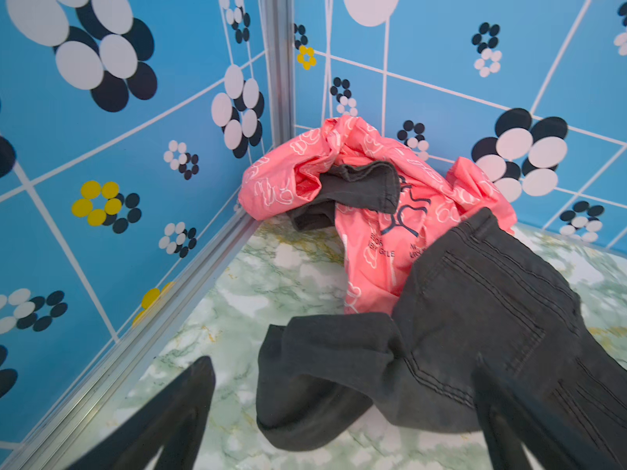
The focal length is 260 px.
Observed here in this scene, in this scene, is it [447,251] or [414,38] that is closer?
[447,251]

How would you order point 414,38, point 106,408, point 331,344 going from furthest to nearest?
point 414,38, point 106,408, point 331,344

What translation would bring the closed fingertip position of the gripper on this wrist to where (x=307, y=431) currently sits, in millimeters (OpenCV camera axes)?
(-12, 103, 128)

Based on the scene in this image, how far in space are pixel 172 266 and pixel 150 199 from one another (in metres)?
0.113

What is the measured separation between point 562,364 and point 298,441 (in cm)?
25.9

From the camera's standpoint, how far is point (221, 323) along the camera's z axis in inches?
13.62

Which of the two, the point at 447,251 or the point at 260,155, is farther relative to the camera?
the point at 260,155

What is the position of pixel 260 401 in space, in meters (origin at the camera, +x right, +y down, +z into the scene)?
(-0.043, 0.131, 0.234)

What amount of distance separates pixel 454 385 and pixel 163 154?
0.403 metres

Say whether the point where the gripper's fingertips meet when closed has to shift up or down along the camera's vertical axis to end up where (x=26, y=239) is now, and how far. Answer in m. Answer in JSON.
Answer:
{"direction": "up", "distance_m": 0.044}

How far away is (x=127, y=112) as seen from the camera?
292mm

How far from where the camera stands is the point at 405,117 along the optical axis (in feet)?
1.592

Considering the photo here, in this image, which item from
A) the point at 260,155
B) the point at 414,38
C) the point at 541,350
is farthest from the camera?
the point at 260,155

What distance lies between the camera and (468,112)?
0.438 metres

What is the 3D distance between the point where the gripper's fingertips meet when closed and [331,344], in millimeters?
106

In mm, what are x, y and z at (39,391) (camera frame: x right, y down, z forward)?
(-280, 150, 308)

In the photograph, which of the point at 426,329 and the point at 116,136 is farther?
the point at 116,136

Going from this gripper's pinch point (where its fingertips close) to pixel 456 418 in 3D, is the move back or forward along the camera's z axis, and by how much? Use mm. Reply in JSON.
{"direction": "forward", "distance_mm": 113}

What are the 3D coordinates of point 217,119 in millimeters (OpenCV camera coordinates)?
(-146, -167, 414)

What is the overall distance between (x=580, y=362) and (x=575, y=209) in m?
0.319

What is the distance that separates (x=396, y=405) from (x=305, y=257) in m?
0.250

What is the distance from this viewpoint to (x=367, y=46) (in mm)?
435

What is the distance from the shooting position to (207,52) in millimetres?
356

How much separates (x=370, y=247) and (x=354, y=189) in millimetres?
81

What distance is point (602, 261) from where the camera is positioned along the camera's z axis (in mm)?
429

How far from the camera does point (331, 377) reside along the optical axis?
18.0 centimetres

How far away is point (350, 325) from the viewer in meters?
0.199
